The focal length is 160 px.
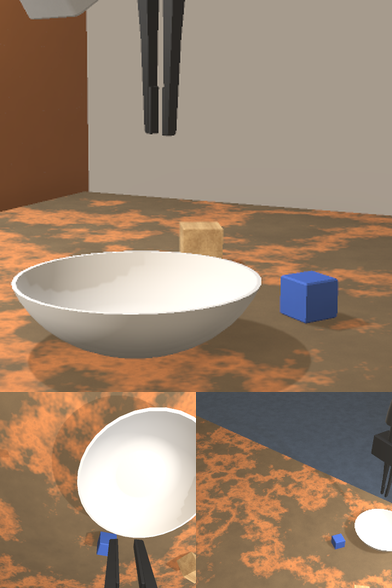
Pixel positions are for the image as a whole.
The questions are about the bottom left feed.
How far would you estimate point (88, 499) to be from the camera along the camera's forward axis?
0.225 m

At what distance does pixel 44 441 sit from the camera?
22.8 centimetres

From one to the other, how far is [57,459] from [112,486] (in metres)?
0.091

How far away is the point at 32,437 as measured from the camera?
0.744 ft

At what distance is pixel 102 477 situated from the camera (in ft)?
0.769

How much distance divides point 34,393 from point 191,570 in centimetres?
39.1

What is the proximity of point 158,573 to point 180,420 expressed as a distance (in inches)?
13.18

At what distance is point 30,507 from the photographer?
0.924 ft

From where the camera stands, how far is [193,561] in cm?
29.6

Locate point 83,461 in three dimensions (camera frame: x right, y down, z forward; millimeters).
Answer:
(-17, -33, 190)

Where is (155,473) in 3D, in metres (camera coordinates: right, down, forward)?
(0.087, -0.025, 0.234)

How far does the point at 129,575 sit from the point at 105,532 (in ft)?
0.515

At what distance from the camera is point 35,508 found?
28.3 centimetres

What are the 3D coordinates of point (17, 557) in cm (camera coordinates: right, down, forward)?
(-18.2, 15.3, 34.9)

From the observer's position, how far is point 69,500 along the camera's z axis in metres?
0.270

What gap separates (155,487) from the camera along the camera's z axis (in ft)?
0.803
